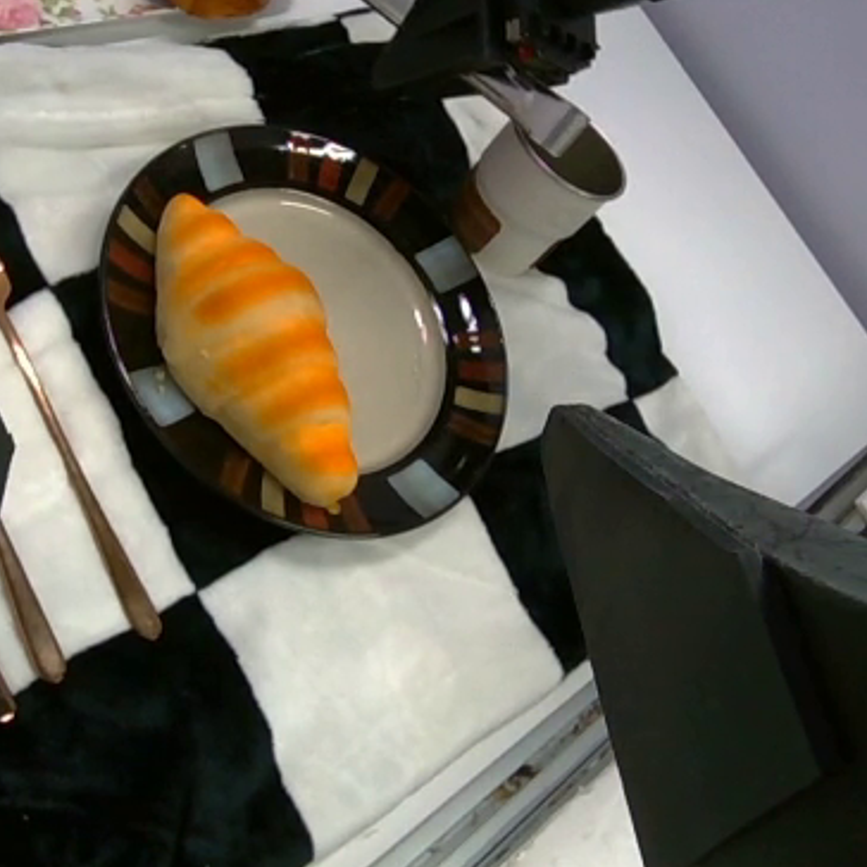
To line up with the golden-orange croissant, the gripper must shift left.
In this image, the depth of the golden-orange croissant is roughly 39.2cm.
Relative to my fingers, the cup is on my right.
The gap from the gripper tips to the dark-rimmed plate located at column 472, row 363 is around 35.8cm.
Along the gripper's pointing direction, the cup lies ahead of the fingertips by 29.3cm.
